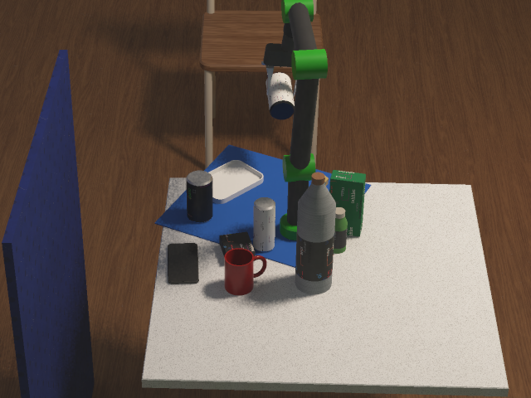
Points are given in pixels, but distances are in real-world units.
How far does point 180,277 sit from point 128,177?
5.740ft

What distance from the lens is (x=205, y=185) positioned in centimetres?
330.7

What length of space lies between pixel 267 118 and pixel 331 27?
81.5 centimetres

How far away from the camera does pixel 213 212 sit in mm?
3412

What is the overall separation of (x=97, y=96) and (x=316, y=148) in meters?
1.011

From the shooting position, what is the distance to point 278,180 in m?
3.536

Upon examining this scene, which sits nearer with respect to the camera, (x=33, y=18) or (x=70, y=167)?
(x=70, y=167)

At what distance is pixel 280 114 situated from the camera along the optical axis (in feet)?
11.310

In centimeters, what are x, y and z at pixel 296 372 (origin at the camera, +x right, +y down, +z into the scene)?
(6.9, 38.3, 293.3)

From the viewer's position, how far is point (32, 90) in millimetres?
5379

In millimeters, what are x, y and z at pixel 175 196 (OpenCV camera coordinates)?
(-235, -5, 3471)

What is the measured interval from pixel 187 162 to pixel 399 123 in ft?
2.845

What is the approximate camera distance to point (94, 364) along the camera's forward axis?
406.3 centimetres

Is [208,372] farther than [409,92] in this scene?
No

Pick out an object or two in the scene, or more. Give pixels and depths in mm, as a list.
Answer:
- phone (182, 264): 3228 mm
- bottle (315, 238): 3057 mm

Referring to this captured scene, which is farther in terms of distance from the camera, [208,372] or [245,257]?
[245,257]

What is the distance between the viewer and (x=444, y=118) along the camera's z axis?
5251 millimetres

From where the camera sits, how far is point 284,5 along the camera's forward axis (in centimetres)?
326.3
